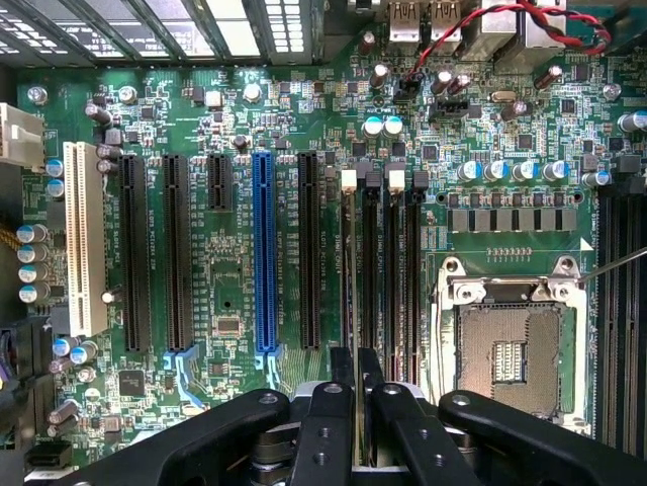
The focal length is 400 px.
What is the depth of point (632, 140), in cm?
19.0
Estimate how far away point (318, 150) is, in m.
0.188
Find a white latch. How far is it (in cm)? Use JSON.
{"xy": [349, 181], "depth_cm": 17.1}
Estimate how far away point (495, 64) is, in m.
0.184
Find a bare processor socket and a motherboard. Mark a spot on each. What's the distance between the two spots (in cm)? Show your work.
Bare processor socket: at (511, 354), depth: about 19.1 cm
Motherboard: at (227, 263), depth: about 19.0 cm
Offset across the image: about 14.3 cm
Depth offset = 19.1 - 19.0 = 0.1 cm
Straight-line distance = sqrt(offset across the image^2 + depth offset^2) = sqrt(14.3^2 + 0.1^2) = 14.3 cm
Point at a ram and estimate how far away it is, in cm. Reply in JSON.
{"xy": [353, 274], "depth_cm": 18.2}
